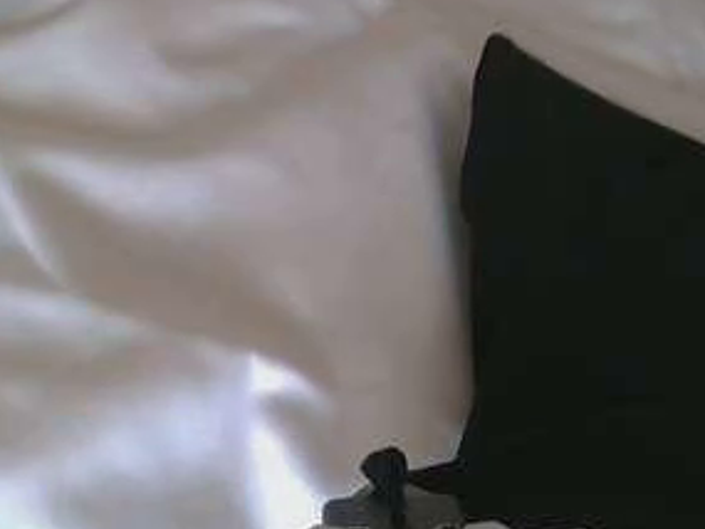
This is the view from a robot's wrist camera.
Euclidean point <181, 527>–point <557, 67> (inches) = 11.1
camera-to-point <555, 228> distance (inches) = 13.6
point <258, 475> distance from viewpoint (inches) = 9.4
